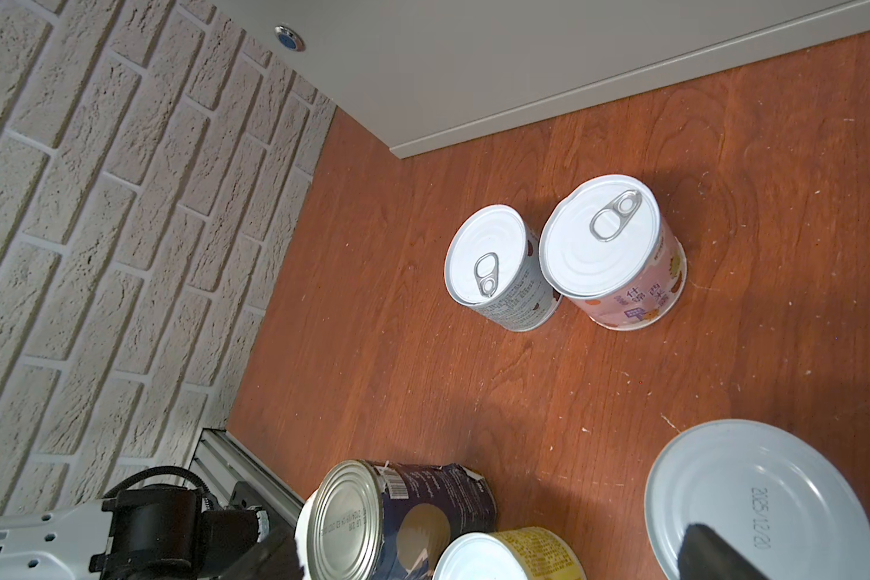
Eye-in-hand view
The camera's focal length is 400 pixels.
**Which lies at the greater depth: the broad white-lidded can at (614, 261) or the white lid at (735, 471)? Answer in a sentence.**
Seen from the camera, of the broad white-lidded can at (614, 261) and the white lid at (735, 471) the further one is the broad white-lidded can.

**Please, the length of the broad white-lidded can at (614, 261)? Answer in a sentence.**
The true length of the broad white-lidded can at (614, 261), not its pixel size, is 9.3 cm.

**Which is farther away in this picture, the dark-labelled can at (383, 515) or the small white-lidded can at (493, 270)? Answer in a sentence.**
Of the dark-labelled can at (383, 515) and the small white-lidded can at (493, 270), the more remote from the camera is the small white-lidded can.

